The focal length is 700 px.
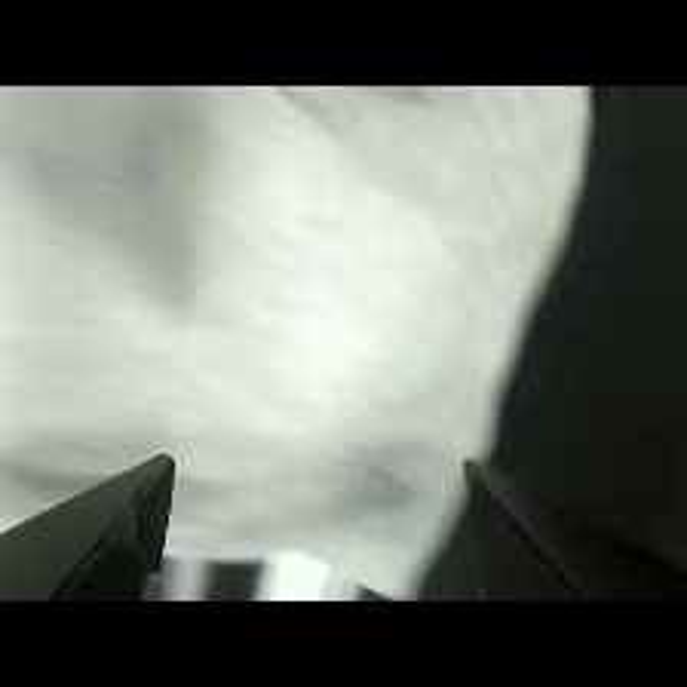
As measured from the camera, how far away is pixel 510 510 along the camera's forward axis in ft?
0.513

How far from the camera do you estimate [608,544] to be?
136mm

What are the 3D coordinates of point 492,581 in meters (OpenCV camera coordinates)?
(0.048, 0.050, 0.175)

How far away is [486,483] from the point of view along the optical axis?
0.173 meters

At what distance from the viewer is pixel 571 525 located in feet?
0.476

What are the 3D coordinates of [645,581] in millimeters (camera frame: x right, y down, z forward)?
(60, 35, 123)

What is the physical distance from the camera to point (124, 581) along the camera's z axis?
16.5 cm

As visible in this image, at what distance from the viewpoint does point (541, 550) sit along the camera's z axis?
139 mm

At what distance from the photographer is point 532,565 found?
146 mm

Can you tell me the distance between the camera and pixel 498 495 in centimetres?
16.5

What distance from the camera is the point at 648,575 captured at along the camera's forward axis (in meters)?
0.124
